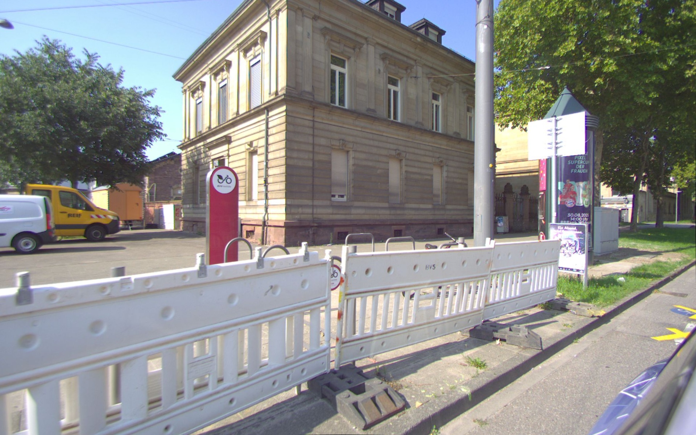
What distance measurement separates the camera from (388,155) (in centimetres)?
1672

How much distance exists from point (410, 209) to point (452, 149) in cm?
479

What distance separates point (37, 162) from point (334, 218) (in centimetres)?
1405

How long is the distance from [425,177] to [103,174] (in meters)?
16.0

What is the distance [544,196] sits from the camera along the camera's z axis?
37.3ft

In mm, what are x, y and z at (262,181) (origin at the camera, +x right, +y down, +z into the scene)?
(-3299, -1265, 14670)

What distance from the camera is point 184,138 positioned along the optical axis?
22.8 metres

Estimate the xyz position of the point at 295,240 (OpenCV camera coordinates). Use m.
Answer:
(-1.78, 0.99, 13.44)

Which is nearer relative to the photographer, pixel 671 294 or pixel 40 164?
pixel 671 294

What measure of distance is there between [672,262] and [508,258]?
10.2 meters

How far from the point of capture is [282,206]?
527 inches

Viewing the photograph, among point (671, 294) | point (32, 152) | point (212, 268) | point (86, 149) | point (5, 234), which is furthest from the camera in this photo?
point (86, 149)

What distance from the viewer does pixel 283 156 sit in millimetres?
13460

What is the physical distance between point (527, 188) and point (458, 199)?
9.46 metres

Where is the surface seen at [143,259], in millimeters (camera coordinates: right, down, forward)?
(-5443, 1198, 9785)

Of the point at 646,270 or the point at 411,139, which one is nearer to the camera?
the point at 646,270

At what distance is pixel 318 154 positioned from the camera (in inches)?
558

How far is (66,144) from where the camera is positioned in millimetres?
15581

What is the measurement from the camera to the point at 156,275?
7.28 meters

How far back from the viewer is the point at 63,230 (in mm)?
14738

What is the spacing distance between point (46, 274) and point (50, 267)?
120 cm

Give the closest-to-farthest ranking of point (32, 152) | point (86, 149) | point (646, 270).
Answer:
point (646, 270) < point (32, 152) < point (86, 149)

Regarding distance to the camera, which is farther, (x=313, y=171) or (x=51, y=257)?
(x=313, y=171)
